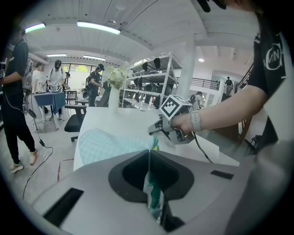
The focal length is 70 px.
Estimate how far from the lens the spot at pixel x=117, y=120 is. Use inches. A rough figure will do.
~15 in.
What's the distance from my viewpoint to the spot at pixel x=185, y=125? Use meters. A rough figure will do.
~0.20 m.
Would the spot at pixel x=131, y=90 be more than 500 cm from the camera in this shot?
Nope.
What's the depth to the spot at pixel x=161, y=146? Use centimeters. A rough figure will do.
~26 cm.
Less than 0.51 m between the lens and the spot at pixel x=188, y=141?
Yep.
